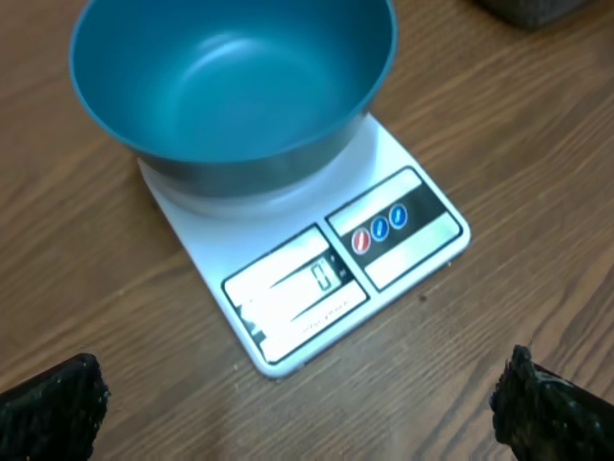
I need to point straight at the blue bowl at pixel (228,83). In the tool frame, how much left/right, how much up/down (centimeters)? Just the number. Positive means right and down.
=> (-5.4, -3.8)
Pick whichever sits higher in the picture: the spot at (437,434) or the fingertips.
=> The fingertips
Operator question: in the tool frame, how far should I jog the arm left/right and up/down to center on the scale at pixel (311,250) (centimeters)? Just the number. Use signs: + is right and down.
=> (0.2, 4.6)
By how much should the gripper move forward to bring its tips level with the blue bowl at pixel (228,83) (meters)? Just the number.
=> 0.226
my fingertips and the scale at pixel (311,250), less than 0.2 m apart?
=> Yes
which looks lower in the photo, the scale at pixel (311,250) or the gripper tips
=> The gripper tips
